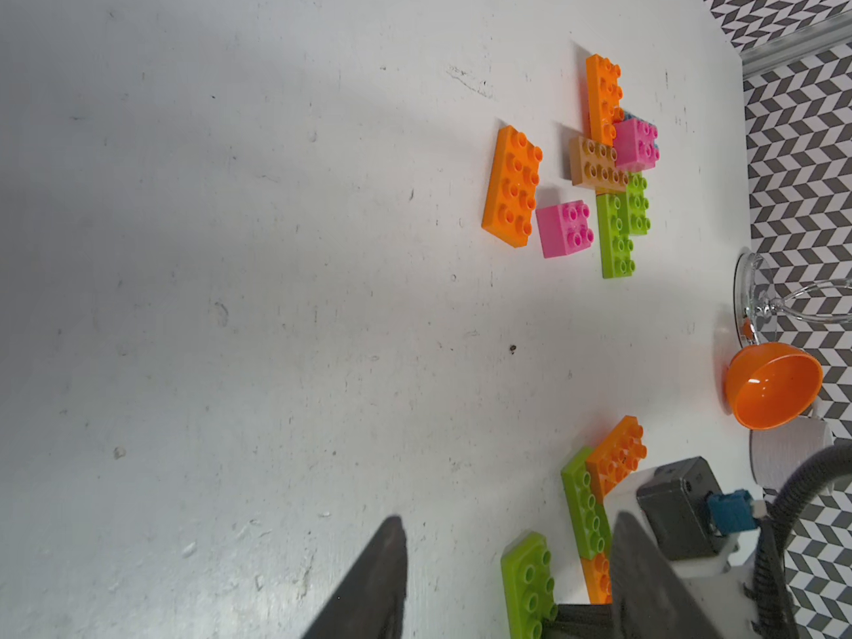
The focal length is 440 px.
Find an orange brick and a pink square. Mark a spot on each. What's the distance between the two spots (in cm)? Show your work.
Orange brick: at (517, 156), depth ≈ 27.6 cm
Pink square: at (561, 219), depth ≈ 29.2 cm
Offset in the image plane ≈ 4.6 cm
Depth offset = 29.2 - 27.6 = 1.6 cm
Distance = √(offset in the image plane² + depth offset²) = √(4.6² + 1.6²) = 4.9 cm
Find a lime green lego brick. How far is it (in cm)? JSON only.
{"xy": [525, 563], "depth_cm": 25.5}
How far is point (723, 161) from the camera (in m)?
0.614
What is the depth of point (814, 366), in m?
0.519
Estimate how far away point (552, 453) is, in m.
0.296
